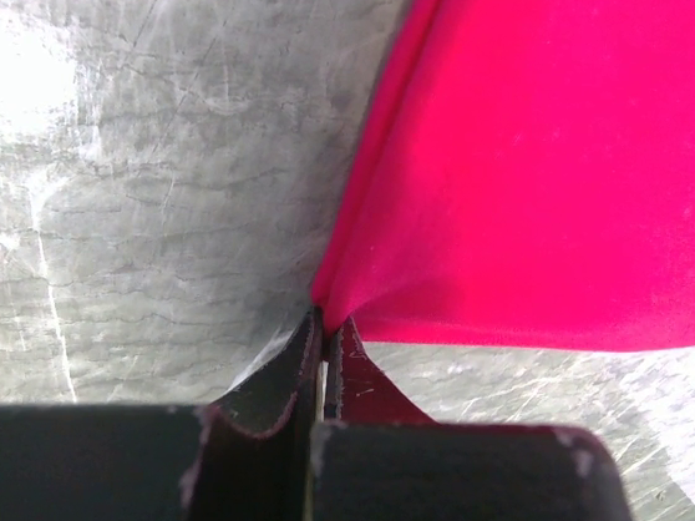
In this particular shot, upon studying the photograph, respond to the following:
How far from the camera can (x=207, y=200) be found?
0.388 ft

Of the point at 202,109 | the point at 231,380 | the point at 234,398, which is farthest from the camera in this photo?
the point at 231,380

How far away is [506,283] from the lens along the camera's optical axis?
0.163 metres

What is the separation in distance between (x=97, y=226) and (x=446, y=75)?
0.293 ft

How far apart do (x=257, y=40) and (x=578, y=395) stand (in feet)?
0.705

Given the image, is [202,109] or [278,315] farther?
[278,315]

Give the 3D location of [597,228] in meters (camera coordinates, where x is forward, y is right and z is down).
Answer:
(0.160, 0.083, -0.011)

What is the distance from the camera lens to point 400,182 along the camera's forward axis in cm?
12.9

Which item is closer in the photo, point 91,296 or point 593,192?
point 91,296

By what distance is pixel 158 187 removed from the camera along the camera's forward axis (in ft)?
0.371

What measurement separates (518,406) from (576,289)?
72 millimetres

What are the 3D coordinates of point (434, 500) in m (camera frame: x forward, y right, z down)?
(0.030, 0.005, 0.015)

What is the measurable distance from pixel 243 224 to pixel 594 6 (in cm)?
10.0

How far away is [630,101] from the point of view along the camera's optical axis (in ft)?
0.441

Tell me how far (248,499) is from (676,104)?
0.509ft

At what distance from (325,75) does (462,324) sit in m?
0.098

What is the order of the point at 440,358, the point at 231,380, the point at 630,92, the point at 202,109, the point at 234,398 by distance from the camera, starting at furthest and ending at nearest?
the point at 440,358, the point at 231,380, the point at 630,92, the point at 202,109, the point at 234,398

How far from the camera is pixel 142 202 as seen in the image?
0.114 m

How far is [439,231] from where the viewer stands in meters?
0.142

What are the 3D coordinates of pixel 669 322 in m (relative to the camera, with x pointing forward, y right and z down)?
(0.208, 0.139, 0.027)

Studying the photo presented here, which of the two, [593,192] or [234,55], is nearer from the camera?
[234,55]

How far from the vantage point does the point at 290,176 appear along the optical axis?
121 mm

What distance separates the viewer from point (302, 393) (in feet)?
0.284
